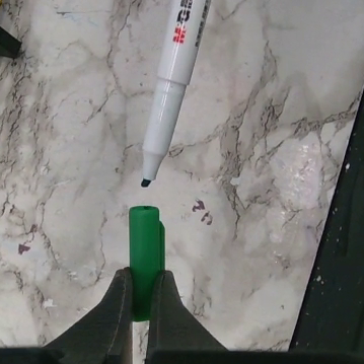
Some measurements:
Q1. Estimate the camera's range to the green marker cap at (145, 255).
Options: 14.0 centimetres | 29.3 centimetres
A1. 14.0 centimetres

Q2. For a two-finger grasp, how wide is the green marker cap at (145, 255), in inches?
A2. 0.5 inches.

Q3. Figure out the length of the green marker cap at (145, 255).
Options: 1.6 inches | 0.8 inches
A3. 1.6 inches

